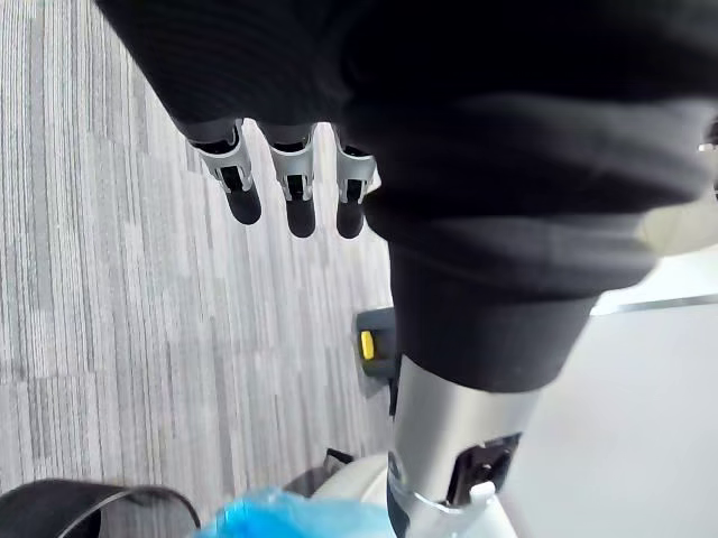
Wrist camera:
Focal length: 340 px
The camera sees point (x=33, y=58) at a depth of 0.541 m.
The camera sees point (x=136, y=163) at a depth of 0.660 m.
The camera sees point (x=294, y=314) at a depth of 0.975 m.
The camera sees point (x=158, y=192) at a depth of 0.687 m.
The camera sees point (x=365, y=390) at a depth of 1.234 m.
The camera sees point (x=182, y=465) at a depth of 0.649 m.
